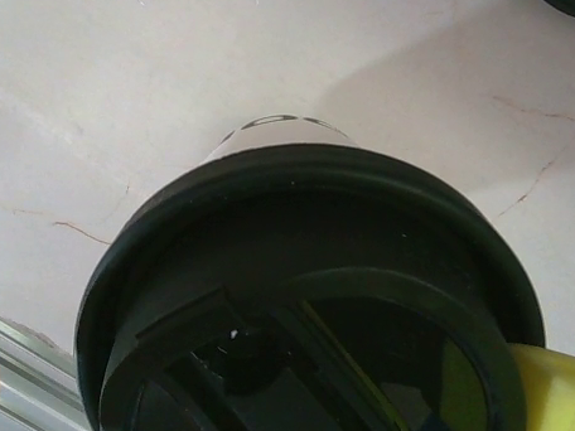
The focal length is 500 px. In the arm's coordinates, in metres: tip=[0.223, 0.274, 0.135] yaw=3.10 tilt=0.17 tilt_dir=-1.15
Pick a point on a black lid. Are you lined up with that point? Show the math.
Black lid: pixel (305, 316)
Where the gripper would land: (240, 367)
Error right in the image ~ 0.010 m
Error up in the image ~ 0.019 m
Image right, in the arm's axes = (cos(yaw), sin(yaw)) = (cos(3.10), sin(3.10)) = (-0.999, 0.042)
Image up, in the arm's axes = (-sin(yaw), cos(yaw)) = (-0.042, -0.999)
Move = error right * image right + error up * image up = 0.010 * (-0.999, 0.042) + 0.019 * (-0.042, -0.999) = (-0.011, -0.019) m
Target = tip + move = (0.223, 0.274) + (-0.011, -0.019) = (0.212, 0.255) m
Distance to move = sqrt((-0.011)**2 + (-0.019)**2) = 0.022 m
Lined up (within 0.02 m)? 0.022 >= 0.02, so no
